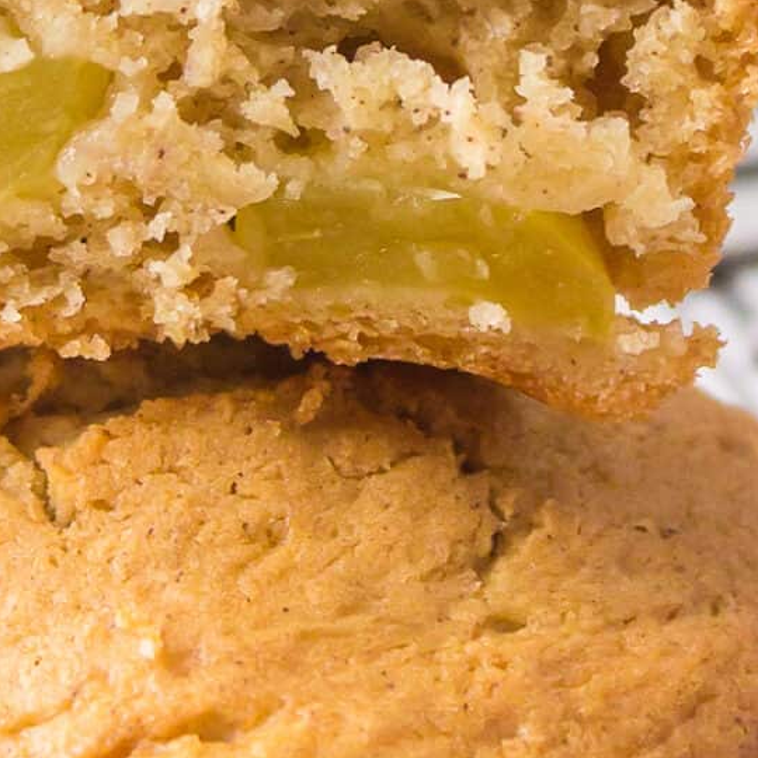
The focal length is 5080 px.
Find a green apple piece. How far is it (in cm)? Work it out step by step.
Location: (433, 251)
Opposite edges: (237, 216), (611, 282)
Apparent span = sqrt((611 - 237)**2 + (282 - 216)**2) = 380 px
Real span ~ 1.9 cm
Depth = focal length * real span / apparent span = 5080 * 1.9 / 380 = 25.4 cm
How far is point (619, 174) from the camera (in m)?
0.26
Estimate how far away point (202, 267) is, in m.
0.26
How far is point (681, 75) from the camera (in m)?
0.26
